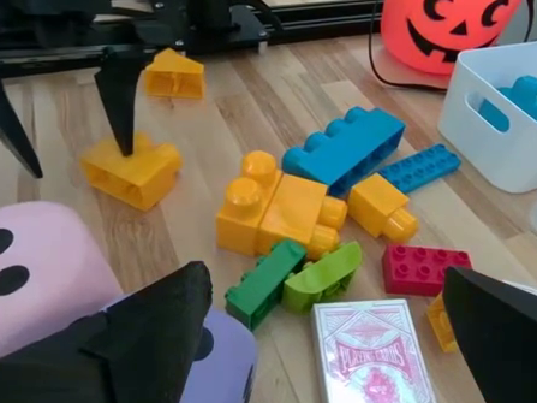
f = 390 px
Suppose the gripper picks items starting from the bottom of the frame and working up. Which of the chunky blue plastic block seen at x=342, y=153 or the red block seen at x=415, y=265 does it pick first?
The red block

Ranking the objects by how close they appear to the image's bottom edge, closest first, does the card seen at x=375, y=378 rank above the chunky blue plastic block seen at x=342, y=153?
Yes

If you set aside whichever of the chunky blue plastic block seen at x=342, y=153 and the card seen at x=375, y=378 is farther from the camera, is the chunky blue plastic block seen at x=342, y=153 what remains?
No

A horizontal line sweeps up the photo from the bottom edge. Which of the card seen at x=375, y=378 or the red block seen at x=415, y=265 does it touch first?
The card

